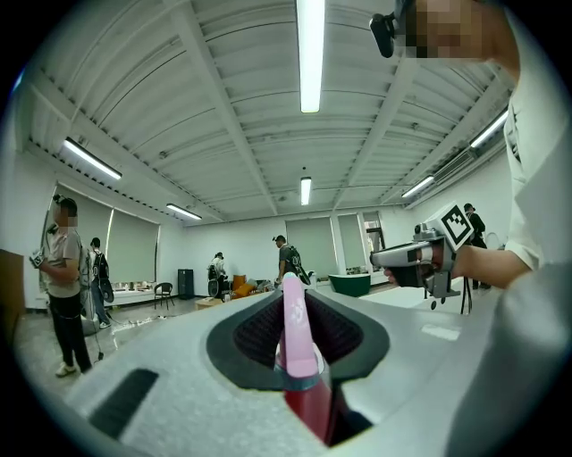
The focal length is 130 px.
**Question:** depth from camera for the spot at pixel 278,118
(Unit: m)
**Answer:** 1.456 meters or so.

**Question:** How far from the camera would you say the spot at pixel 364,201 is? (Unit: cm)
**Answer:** Approximately 432.4 centimeters.

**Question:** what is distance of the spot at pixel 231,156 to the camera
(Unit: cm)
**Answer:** Maybe 201.6 centimeters.

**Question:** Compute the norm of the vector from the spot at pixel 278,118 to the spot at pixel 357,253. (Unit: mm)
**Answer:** My estimate is 4379 millimeters.

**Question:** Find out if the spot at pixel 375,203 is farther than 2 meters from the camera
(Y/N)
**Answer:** Y.

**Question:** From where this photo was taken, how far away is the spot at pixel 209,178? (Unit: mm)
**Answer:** 2463 millimeters, roughly.

